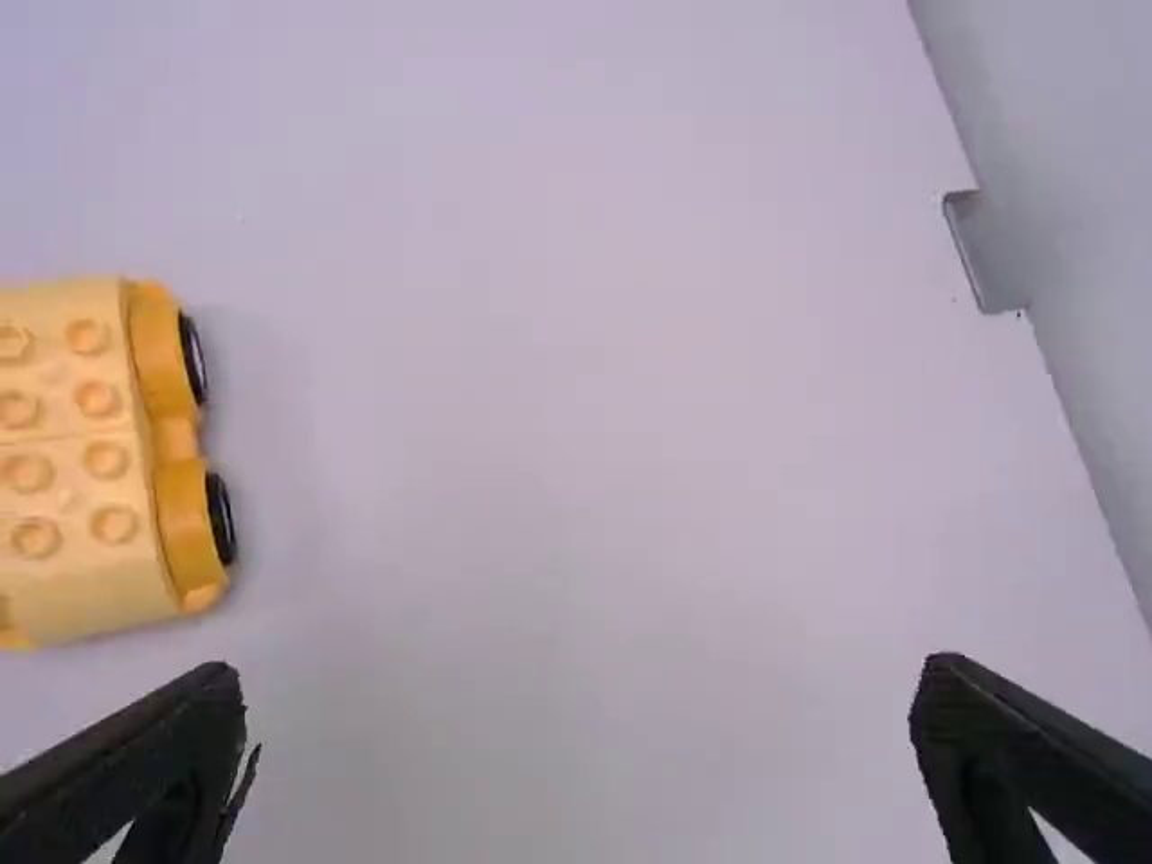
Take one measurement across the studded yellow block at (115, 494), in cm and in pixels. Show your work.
True span ≈ 8.9 cm
Edge pixels: (115, 279), (115, 629)
Apparent span = 629 - 279 = 350 px
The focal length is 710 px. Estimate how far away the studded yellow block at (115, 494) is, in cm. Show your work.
Distance from the camera = focal length · true span / apparent span = 710 · 8.9 / 350 = 18.1 cm
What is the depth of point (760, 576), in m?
0.269
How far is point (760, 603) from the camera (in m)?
0.266
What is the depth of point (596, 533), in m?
0.250
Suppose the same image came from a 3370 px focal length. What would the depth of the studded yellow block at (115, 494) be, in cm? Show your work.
Distance from the camera = focal length · true span / apparent span = 3370 · 8.9 / 350 = 85.7 cm
